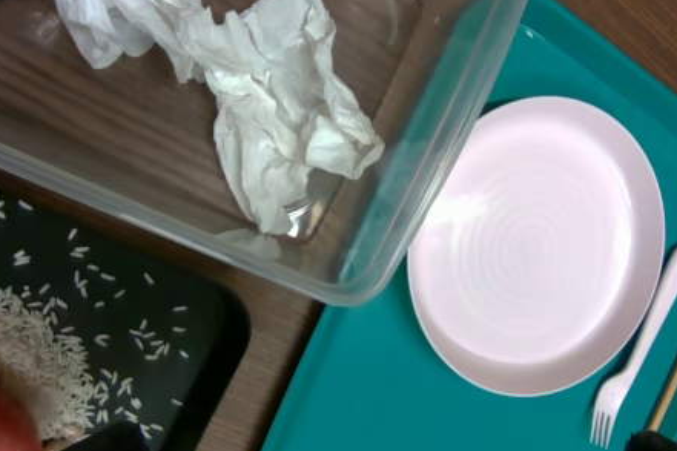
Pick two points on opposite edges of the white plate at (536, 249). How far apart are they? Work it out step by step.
Physical size: about 18.9 cm
Edge pixels: (473, 381), (613, 119)
Size in the image = sqrt((613 - 473)^2 + (381 - 119)^2) = 297 px
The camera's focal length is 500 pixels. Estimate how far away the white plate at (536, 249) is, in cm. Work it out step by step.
Distance = focal length * physical size / size in the image = 500 * 18.9 / 297 = 31.8 cm
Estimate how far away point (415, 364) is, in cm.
31.8
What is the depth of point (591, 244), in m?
0.339
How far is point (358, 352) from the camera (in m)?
0.304
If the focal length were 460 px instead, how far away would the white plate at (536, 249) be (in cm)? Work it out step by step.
Distance = focal length * physical size / size in the image = 460 * 18.9 / 297 = 29.3 cm
